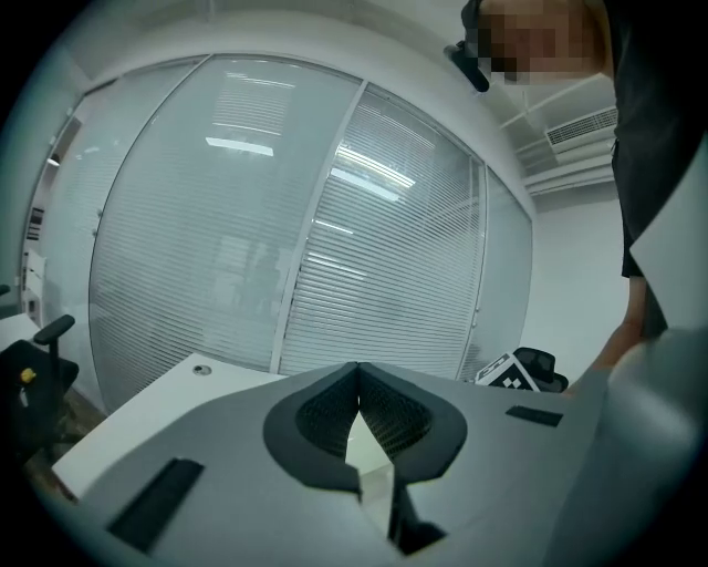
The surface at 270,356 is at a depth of 56.3 cm.
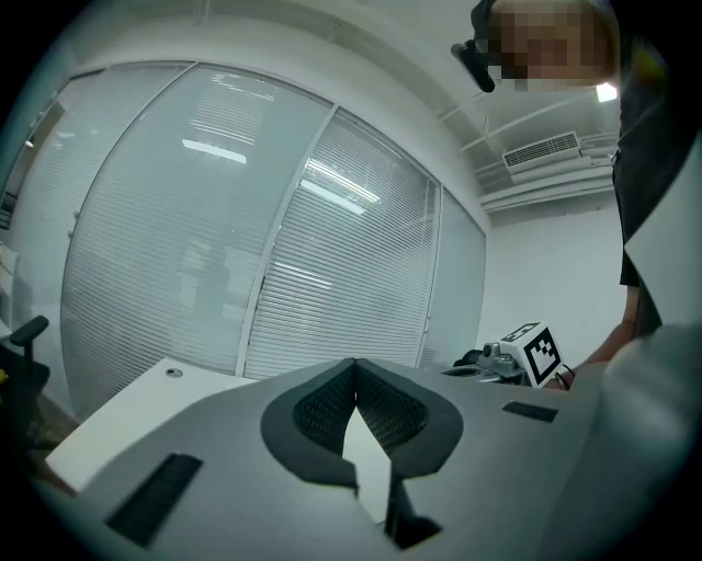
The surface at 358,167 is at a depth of 84.0 cm.
